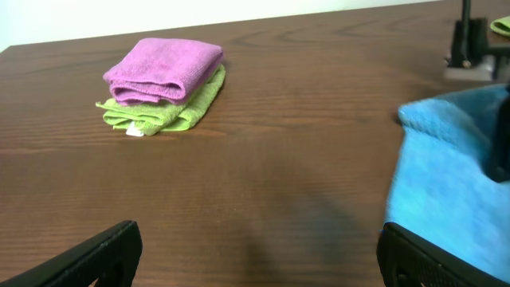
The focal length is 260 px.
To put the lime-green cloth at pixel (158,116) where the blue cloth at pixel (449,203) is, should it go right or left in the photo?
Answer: Right
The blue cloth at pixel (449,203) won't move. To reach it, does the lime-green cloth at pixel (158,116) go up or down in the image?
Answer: Down
